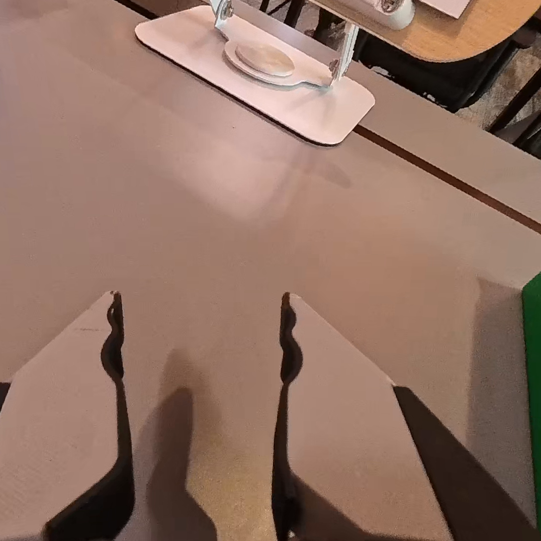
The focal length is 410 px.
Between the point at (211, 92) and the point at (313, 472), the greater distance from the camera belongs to the point at (211, 92).
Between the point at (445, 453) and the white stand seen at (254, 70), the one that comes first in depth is the point at (445, 453).
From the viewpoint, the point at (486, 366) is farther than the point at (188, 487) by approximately 0.124 m.
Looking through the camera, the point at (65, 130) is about 0.276 m away.
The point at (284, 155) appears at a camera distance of 0.361 m.
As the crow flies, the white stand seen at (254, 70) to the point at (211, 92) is 0.062 m.
